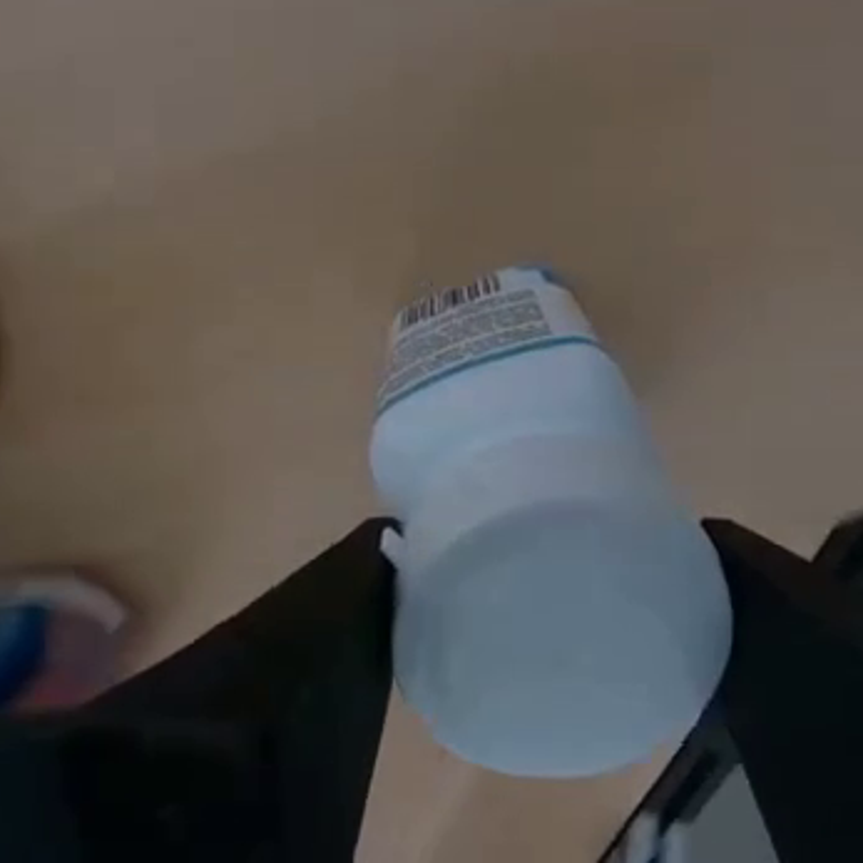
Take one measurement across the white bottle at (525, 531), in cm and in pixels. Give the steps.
Real size ~ 3.3 cm
Opposite edges: (398, 598), (656, 463)
Apparent size = sqrt((656 - 398)**2 + (598 - 463)**2) = 291 px
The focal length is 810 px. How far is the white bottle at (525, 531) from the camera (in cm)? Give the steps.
Depth = focal length * real size / apparent size = 810 * 3.3 / 291 = 9.2 cm
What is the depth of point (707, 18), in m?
0.14
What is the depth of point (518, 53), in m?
0.14
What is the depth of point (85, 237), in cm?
15.5
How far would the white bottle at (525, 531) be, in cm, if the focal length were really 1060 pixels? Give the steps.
Depth = focal length * real size / apparent size = 1060 * 3.3 / 291 = 12.0 cm
